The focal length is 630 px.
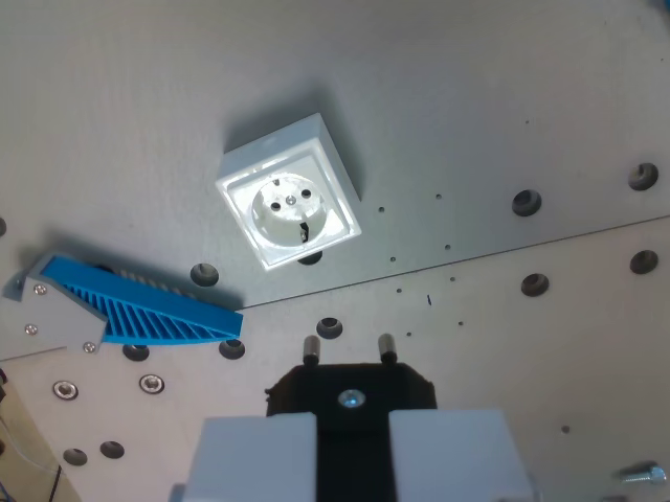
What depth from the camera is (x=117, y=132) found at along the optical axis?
357 millimetres

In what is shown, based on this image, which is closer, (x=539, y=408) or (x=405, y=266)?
(x=405, y=266)

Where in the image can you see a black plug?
(351,389)

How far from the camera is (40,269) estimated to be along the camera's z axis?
14.61 inches

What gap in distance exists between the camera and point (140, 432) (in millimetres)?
467

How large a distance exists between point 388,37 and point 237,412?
279 millimetres

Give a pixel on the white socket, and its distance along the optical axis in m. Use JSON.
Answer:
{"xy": [289, 205], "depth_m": 0.343}

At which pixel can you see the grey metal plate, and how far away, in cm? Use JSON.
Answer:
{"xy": [503, 115], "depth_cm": 35.5}

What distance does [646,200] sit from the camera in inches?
15.11

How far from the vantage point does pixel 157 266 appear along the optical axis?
1.313 ft

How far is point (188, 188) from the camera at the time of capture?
37.4cm

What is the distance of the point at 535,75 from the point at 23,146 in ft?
0.945

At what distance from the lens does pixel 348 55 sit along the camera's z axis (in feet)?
1.104

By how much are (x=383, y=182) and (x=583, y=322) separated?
0.173 metres

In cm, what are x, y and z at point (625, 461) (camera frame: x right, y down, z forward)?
(22.1, 15.8, 49.2)

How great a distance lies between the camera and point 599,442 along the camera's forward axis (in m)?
0.482

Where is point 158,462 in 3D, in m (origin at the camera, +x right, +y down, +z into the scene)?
(-0.136, 0.156, 0.481)

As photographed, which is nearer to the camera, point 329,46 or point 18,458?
point 329,46

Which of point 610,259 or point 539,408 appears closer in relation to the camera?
point 610,259

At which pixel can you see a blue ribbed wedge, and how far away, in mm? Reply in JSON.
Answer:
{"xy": [152, 309], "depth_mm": 378}

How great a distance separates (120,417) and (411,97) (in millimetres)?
305
